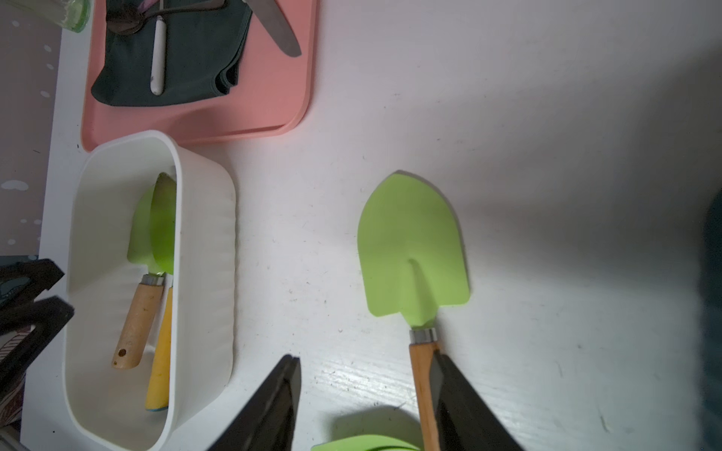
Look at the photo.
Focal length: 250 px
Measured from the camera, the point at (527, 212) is 16.7 centimeters away.
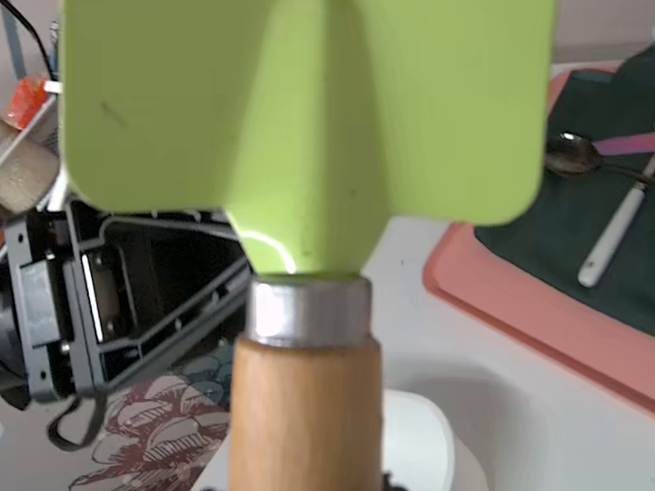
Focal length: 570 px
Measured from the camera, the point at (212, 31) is 7.2 centimeters away.
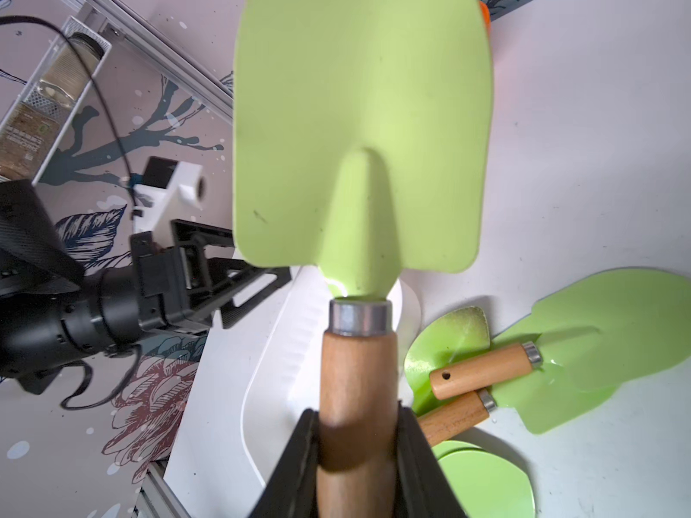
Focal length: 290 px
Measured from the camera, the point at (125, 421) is 55.5 centimeters away.
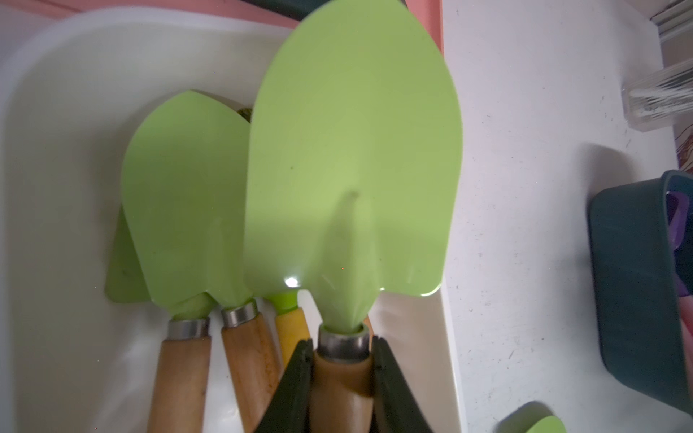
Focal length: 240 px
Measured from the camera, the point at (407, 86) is 7.2 centimeters away.
